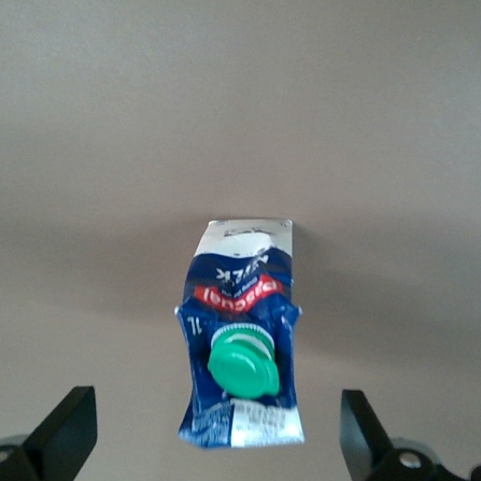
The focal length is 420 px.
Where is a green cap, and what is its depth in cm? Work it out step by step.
Location: (241, 365)
Edge pixels: (236, 323), (247, 398)
Apparent size = √((247 - 236)² + (398 - 323)²) = 76 px
Physical size ≈ 3.6 cm
Distance from the camera = focal length × physical size / apparent size = 420 × 3.6 / 76 = 19.9 cm
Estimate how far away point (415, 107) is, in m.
0.343
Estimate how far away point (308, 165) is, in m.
0.361
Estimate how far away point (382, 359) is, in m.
0.413
